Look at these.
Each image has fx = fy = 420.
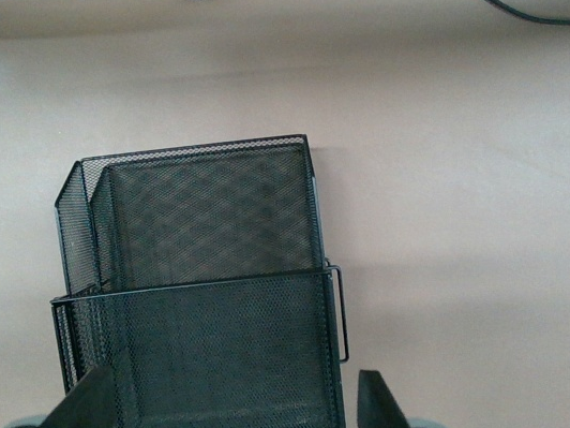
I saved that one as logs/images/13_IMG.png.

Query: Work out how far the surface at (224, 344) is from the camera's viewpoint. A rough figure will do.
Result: About 50 cm.
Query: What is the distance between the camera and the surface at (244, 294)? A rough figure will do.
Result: About 50 cm.
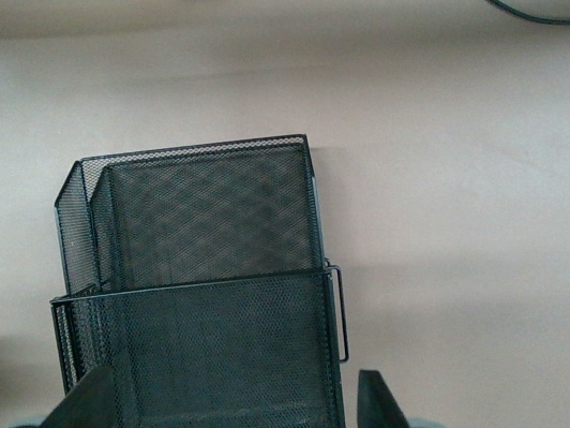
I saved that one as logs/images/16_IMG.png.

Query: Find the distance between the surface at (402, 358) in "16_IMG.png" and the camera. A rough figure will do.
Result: About 51 cm.
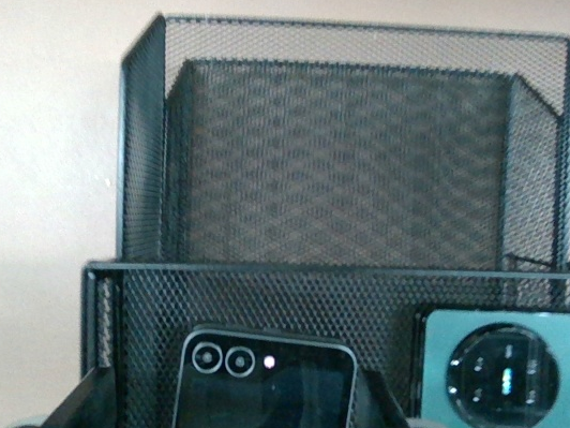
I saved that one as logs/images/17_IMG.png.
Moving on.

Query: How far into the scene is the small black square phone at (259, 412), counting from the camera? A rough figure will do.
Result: About 17 cm.
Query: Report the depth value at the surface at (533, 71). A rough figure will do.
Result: About 29 cm.
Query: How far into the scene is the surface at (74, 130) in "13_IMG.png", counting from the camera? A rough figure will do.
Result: About 50 cm.
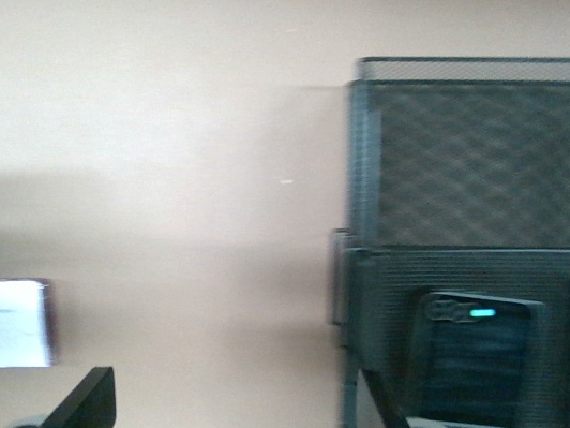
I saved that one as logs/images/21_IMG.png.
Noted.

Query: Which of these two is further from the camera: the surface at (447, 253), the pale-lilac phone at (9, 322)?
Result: The pale-lilac phone at (9, 322).
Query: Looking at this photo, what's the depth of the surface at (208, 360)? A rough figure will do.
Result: About 40 cm.
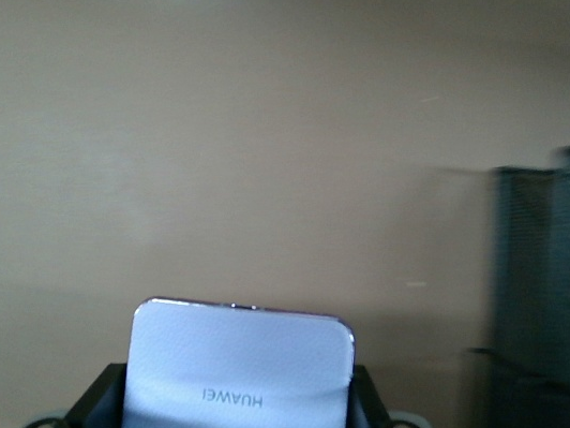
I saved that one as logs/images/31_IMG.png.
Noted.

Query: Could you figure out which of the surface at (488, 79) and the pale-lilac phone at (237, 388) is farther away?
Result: The surface at (488, 79).
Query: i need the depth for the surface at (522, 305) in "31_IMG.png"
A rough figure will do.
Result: About 27 cm.
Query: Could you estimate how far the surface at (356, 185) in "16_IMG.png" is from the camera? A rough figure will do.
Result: About 51 cm.
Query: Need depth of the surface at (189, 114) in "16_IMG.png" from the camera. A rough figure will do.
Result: About 50 cm.
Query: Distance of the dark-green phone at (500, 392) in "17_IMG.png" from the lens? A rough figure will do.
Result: About 17 cm.
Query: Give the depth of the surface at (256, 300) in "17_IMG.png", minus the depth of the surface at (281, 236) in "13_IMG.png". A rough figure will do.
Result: -33 cm.
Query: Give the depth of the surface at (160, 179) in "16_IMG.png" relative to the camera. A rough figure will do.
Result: About 50 cm.
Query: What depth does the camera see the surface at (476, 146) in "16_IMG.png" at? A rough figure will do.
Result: About 51 cm.
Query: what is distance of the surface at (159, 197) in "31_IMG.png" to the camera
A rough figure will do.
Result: About 29 cm.
